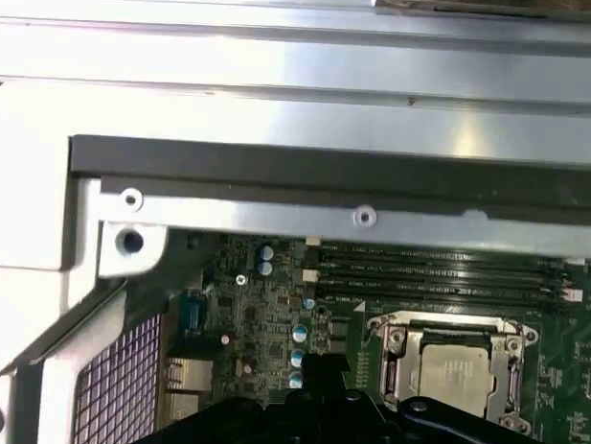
Could you check if the case wall at [300, 166] is closer to the camera than 13 centimeters?
Yes.
How far does the metal socket bracket at [453, 368] lie from the point of view of this shot?
22.2 centimeters.
distance from camera to the point at [192, 329]?
22.8 centimeters.
What's the depth to the point at [299, 242]?
22.9 centimeters.
Straight-line distance, the case wall at [300, 166] to the metal socket bracket at [453, 368]?
19.6 centimeters.
